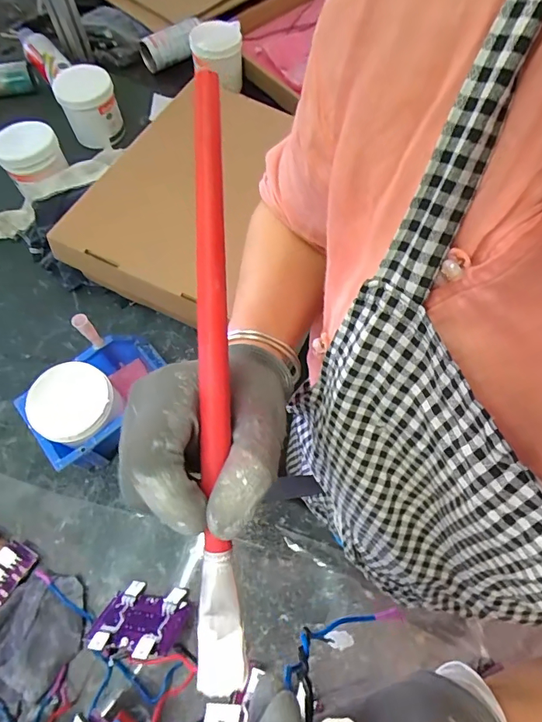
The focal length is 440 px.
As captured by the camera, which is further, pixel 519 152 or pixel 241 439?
pixel 241 439

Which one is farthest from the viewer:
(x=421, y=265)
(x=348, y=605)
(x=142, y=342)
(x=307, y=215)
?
(x=142, y=342)

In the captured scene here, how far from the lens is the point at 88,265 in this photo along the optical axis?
0.593 meters

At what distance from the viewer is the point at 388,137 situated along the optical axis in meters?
0.195

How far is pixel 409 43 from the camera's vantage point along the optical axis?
17.5cm

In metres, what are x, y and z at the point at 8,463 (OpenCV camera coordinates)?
(-0.351, 0.136, 0.582)

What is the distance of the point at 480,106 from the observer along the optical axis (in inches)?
6.18

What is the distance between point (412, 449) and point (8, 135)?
761 millimetres

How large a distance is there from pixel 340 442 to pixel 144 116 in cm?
86.1

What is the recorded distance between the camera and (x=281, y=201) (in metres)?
0.337

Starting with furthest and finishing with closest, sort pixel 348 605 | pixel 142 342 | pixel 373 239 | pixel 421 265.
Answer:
pixel 142 342 → pixel 348 605 → pixel 373 239 → pixel 421 265

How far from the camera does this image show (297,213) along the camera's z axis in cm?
32.3

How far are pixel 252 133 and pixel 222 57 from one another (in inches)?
5.71

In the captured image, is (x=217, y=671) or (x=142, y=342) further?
(x=142, y=342)

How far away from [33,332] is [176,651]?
48.3 cm

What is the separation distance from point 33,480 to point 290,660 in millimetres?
392

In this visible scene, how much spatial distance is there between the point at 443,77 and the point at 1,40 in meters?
1.137

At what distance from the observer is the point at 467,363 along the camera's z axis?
0.644 feet

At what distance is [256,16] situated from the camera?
90.1cm

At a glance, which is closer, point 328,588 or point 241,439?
point 241,439

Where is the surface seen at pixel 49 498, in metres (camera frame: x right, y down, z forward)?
(-0.287, 0.179, 0.565)

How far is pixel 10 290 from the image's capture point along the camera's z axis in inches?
27.04

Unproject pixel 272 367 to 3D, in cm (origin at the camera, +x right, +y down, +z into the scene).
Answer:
(0.1, 0.4, 25.5)
